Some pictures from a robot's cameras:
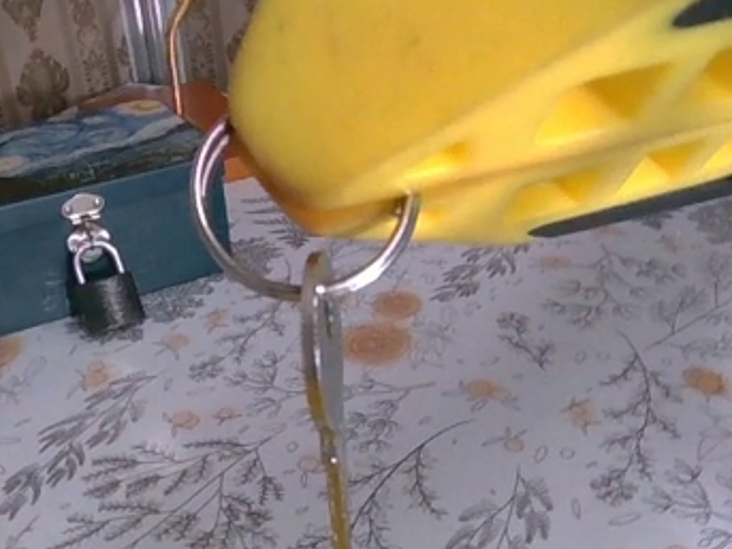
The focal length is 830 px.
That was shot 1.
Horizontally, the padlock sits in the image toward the left.
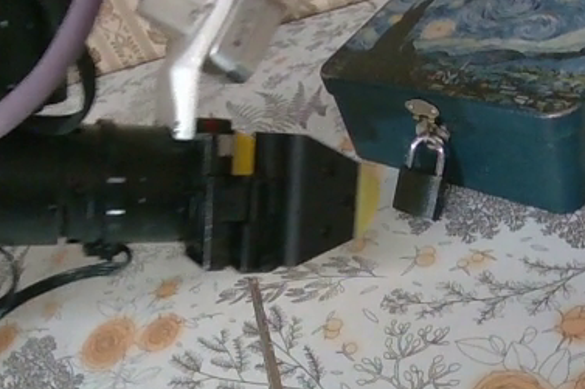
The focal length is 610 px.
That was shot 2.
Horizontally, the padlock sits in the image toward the right.
